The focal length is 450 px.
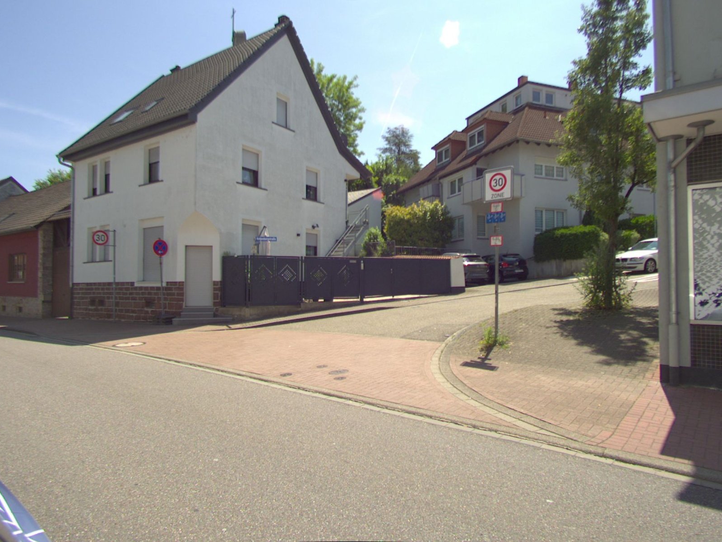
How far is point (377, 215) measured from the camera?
34.0 meters

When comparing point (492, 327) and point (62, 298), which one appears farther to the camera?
point (62, 298)

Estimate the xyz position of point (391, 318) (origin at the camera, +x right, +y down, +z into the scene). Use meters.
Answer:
(0.97, 1.42, 13.96)

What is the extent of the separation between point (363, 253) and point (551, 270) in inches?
545

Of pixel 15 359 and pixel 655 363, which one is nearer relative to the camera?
pixel 655 363

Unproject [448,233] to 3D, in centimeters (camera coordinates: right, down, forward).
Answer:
(530, -221, 2712)

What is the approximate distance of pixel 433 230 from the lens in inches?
1042

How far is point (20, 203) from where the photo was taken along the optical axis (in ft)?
105

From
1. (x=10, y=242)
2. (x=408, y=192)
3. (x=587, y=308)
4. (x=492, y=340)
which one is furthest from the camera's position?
(x=408, y=192)

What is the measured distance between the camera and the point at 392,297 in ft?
57.0

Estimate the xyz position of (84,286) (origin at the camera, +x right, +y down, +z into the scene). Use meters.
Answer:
(-12.04, 0.64, 19.45)

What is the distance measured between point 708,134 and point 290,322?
1134 centimetres

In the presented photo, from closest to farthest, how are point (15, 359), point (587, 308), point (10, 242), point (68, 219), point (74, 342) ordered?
point (15, 359)
point (587, 308)
point (74, 342)
point (68, 219)
point (10, 242)

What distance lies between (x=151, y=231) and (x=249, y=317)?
17.7 ft

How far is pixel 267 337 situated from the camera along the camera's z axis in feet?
39.8

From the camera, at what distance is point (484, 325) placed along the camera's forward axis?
10693mm

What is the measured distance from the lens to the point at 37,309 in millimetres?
22098

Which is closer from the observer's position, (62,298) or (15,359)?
(15,359)

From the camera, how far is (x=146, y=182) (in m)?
17.3

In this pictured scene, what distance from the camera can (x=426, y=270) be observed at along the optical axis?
1785 cm

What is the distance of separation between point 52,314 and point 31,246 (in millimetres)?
3742

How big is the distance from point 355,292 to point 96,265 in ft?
36.8

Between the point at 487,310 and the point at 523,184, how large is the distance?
507 inches
